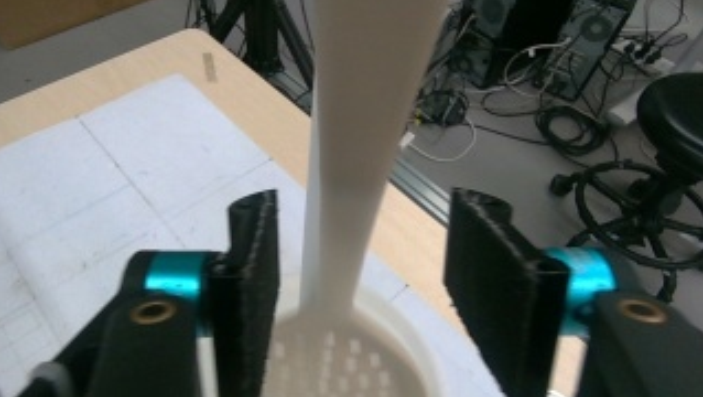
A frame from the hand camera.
Operator: Point (x=166, y=25) — depth (cm)? No need to be exact.
Robot: about 175 centimeters
Operator: In this picture, how far from the camera is point (x=12, y=120) (cm)? No need to be exact.
Robot: about 53 centimeters
Operator: Point (x=664, y=170) and point (x=637, y=146): which one is nearer to the camera?
Robot: point (x=664, y=170)
